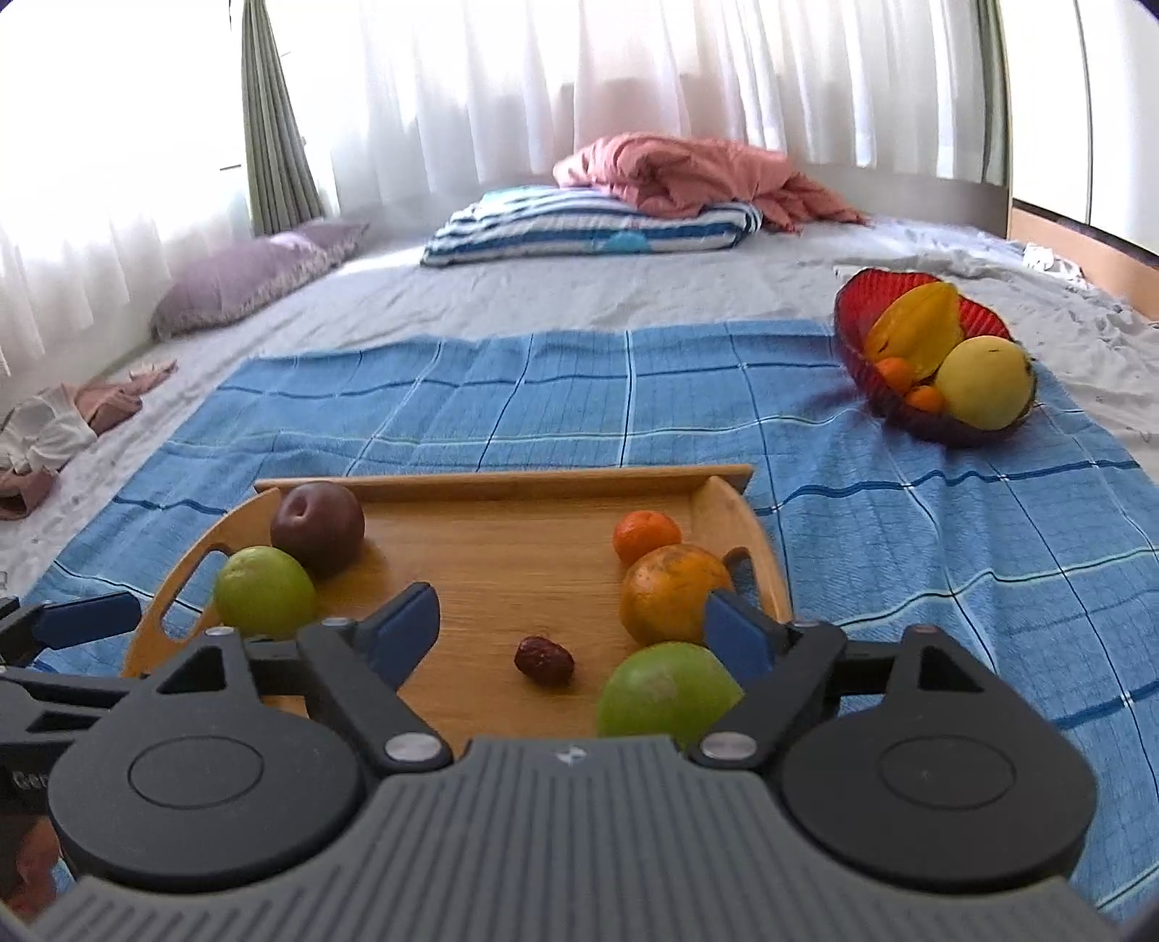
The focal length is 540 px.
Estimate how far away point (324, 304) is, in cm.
99.9
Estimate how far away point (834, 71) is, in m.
1.14
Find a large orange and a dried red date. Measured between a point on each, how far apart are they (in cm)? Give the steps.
Large orange: pixel (666, 590), depth ≈ 22.9 cm
Dried red date: pixel (541, 659), depth ≈ 24.0 cm
Difference in the image plane ≈ 6.6 cm
Depth difference = 24.0 − 22.9 = 1.1 cm
Straight-line distance = √(difference in the image plane² + depth difference²) = √(6.6² + 1.1²) = 6.7 cm
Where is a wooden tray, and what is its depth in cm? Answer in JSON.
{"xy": [516, 557], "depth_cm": 31.9}
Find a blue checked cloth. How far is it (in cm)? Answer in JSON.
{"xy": [1023, 544], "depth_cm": 26.8}
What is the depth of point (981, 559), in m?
0.25
